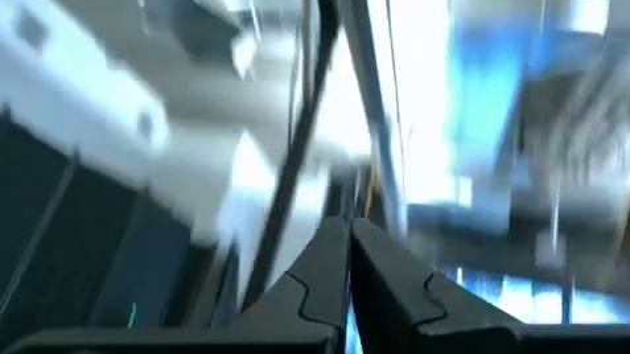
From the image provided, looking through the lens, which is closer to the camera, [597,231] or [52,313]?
[52,313]

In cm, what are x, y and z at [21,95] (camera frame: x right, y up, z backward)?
(-144.8, 40.1, -209.4)

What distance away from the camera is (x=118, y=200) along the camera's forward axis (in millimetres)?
2797

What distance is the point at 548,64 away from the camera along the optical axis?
225.5 cm

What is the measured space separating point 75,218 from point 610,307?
3.90m

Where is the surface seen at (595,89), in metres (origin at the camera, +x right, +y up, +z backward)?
(1.544, 0.484, -2.335)

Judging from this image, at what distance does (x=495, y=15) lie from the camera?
2.05 metres

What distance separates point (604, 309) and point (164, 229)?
11.443 feet

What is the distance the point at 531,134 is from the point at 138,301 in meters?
2.90

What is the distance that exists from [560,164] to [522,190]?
40.8 centimetres

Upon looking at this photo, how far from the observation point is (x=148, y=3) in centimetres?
220.9

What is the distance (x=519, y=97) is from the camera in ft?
8.21

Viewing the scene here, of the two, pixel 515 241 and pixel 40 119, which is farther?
pixel 515 241

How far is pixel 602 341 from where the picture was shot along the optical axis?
3.5cm

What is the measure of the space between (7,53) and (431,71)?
2165 millimetres

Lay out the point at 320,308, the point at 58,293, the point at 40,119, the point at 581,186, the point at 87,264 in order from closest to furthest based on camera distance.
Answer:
the point at 320,308 < the point at 40,119 < the point at 58,293 < the point at 87,264 < the point at 581,186

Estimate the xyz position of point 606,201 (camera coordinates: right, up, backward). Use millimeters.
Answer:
(2187, -182, -3194)

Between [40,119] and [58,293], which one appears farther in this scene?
[58,293]

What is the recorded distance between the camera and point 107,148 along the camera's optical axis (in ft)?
8.62

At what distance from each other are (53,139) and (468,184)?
9.282 feet

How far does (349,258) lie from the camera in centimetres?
8.7

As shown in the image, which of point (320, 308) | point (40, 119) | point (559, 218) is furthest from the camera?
point (559, 218)

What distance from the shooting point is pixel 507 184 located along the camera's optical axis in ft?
10.71
